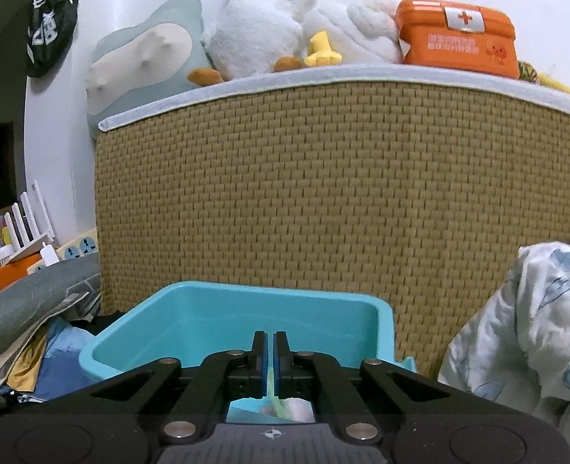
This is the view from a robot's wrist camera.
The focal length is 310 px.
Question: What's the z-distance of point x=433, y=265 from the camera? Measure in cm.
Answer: 35 centimetres

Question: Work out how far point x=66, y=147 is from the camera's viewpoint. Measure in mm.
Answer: 538 millimetres

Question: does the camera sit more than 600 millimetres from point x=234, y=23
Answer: no

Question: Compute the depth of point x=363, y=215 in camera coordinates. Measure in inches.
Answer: 15 inches

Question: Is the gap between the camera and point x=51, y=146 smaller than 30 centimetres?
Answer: no

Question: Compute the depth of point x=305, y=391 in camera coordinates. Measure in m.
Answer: 0.08 metres

